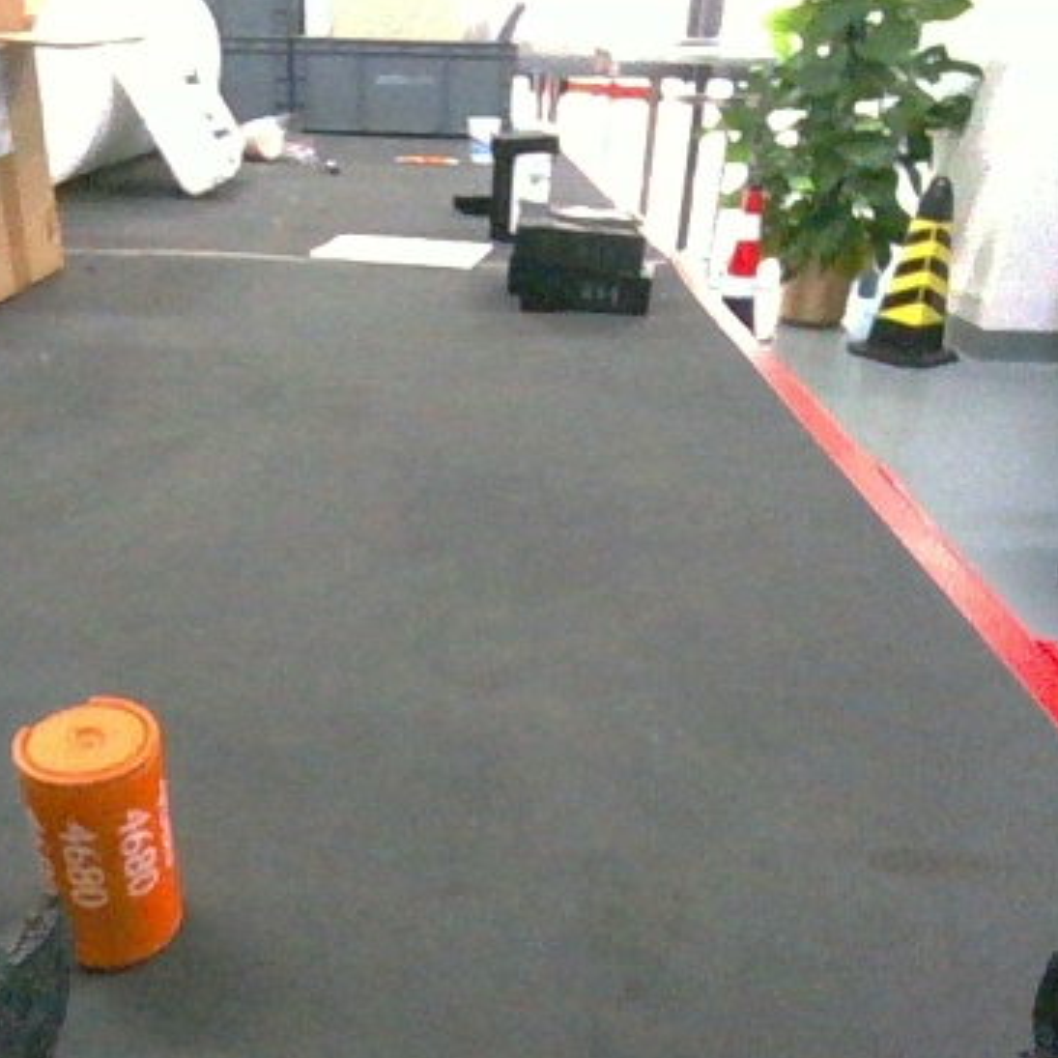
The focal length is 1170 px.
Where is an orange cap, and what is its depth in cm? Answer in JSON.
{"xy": [100, 833], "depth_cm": 36.2}
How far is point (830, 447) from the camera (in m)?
0.889
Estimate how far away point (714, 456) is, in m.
0.867
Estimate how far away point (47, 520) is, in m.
0.732
